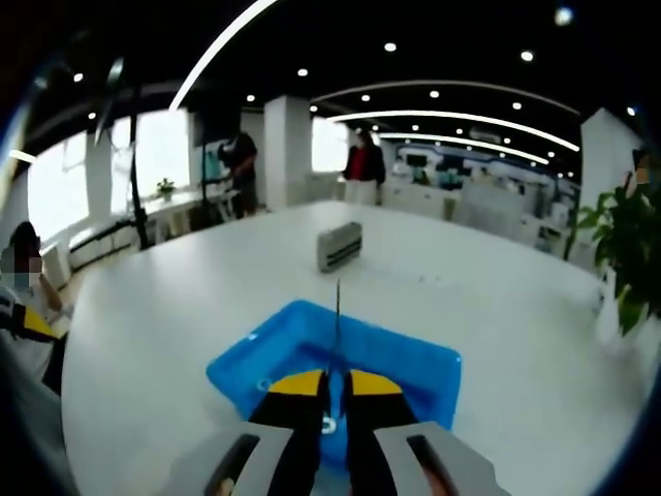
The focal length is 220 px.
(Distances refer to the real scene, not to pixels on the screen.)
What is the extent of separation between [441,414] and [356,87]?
441.6 centimetres

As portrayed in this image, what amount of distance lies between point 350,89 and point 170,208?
11.793 feet

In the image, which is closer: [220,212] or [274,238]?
[274,238]

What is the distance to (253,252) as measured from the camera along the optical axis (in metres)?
0.477

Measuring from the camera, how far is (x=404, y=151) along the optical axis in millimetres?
4952

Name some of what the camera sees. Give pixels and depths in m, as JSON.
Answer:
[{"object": "grey block", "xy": [339, 245], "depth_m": 0.387}]

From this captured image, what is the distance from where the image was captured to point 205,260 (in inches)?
17.04

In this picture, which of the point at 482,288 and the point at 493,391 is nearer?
the point at 493,391

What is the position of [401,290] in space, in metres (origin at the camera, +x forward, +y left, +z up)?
(0.339, -0.108, -0.044)

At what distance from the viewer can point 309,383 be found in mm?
84

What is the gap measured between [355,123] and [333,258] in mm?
6326

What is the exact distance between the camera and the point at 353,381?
0.290ft

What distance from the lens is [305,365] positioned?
20.3cm

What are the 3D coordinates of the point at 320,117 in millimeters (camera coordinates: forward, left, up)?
(4514, 323, 3610)

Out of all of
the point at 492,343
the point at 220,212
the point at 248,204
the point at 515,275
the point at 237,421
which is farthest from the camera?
the point at 248,204

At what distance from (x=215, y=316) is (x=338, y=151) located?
5915 mm

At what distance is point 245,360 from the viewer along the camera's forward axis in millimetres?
164

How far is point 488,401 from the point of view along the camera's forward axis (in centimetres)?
14.4
